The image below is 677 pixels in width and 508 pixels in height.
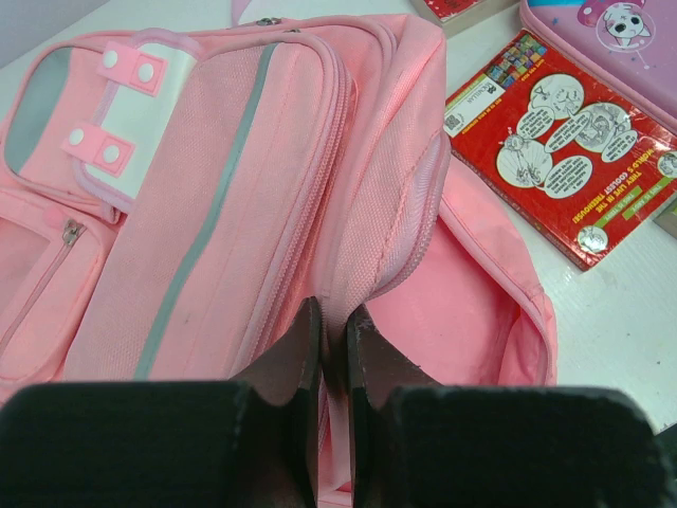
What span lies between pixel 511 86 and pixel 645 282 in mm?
205

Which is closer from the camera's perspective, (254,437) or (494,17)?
(254,437)

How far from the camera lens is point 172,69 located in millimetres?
240

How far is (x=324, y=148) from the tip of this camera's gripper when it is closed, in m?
0.06

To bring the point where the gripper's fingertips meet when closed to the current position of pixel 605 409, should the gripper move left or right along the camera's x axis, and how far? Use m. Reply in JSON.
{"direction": "right", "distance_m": 0.022}

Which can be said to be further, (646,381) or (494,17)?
(494,17)

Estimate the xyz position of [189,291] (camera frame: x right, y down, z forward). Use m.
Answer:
(-0.065, 0.010, 0.176)

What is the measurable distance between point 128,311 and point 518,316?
254 mm

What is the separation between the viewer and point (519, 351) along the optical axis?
0.29 metres

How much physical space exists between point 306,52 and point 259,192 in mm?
64

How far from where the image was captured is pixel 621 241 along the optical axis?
0.35m

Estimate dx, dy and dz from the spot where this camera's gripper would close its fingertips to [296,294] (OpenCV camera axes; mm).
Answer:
(-16, -7, 9)

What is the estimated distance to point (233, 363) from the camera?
152mm

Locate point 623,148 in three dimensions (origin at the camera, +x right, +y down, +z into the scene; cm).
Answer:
(23.8, -10.2, 34.5)

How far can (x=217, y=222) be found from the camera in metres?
0.18

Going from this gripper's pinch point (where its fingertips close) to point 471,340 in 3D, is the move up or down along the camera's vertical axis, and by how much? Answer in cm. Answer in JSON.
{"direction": "down", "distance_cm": 3.8}

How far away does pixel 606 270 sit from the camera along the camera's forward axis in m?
0.34

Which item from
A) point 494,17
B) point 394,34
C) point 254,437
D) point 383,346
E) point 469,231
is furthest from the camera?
point 494,17

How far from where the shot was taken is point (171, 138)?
0.673ft

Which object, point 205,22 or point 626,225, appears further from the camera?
point 205,22

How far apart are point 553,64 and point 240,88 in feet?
1.03

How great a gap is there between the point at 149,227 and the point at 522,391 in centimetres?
20.1

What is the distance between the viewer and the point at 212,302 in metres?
0.17

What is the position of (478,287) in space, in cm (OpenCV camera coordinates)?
(10.4, 1.4, 31.5)

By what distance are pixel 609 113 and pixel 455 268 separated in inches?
7.86

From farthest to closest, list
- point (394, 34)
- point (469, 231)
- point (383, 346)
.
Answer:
1. point (469, 231)
2. point (394, 34)
3. point (383, 346)

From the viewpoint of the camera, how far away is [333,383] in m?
0.12
